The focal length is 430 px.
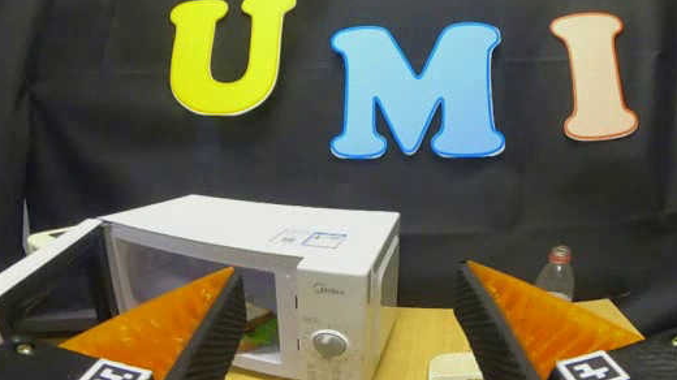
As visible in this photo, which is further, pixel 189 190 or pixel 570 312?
pixel 189 190

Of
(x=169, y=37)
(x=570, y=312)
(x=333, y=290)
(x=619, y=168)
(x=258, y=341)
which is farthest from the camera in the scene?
(x=169, y=37)

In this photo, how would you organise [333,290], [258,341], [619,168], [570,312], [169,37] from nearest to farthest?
1. [570,312]
2. [333,290]
3. [258,341]
4. [619,168]
5. [169,37]

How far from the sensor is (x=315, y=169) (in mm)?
855

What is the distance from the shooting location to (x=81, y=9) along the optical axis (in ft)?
2.998

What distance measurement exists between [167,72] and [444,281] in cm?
81.5

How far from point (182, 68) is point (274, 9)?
0.265 meters

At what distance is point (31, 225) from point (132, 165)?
49.2 centimetres

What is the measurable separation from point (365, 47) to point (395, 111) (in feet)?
0.536

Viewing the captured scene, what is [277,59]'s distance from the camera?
83.9 cm

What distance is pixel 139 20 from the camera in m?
0.902

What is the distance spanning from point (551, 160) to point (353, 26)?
0.515 metres

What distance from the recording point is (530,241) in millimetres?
783

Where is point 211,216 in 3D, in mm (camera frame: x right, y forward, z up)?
(-206, 666, -56)

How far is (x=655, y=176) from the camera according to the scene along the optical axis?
69.4cm

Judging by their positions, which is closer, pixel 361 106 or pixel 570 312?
pixel 570 312

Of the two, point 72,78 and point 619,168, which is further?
point 72,78

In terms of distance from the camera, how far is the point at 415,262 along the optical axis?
33.00 inches

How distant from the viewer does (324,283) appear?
448 millimetres

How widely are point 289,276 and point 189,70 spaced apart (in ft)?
2.111

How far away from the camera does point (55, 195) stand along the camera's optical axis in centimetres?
99.8

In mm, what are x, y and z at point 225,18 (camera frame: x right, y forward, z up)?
(-264, 856, 434)

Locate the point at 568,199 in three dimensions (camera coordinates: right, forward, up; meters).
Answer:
(0.456, 0.754, -0.044)
